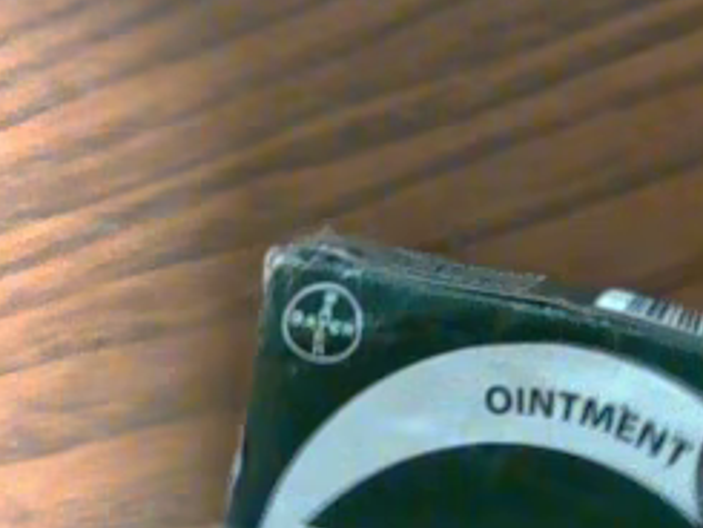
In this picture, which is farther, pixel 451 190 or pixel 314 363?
pixel 451 190

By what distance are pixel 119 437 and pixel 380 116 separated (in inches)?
2.13

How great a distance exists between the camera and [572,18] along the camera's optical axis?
0.343ft

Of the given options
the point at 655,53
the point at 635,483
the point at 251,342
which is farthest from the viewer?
the point at 251,342

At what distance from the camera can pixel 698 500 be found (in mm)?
74

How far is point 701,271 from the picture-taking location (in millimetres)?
99

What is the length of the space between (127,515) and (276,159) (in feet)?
0.165

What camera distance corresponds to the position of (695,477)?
7.4 cm

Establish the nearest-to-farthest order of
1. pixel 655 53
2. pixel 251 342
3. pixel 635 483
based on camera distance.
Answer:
1. pixel 635 483
2. pixel 655 53
3. pixel 251 342

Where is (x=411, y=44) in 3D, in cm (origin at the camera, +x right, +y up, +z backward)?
(0.8, 2.6, -11.3)

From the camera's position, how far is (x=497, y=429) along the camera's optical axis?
0.266ft

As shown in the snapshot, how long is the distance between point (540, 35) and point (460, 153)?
0.017 meters

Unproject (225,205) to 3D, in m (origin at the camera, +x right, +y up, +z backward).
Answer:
(-0.015, 0.007, -0.123)

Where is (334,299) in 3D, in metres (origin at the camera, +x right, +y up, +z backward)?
(-0.001, -0.003, -0.088)

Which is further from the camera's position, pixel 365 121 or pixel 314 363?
pixel 365 121

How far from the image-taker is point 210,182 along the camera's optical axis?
0.123 metres

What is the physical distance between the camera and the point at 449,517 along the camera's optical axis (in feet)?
0.270

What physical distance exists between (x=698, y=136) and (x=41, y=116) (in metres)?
0.085

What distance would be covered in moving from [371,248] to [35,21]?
0.055 m

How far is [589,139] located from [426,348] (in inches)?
1.41

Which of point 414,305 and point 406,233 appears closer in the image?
point 414,305

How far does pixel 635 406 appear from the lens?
3.01 inches

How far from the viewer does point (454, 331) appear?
0.083 m
